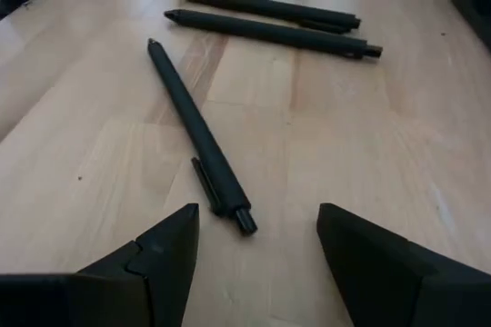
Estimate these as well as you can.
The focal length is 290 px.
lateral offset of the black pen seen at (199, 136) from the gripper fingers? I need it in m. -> left by 0.024
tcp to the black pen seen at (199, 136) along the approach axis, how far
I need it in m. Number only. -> 0.027
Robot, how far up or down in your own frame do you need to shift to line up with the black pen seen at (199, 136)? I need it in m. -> up by 0.023
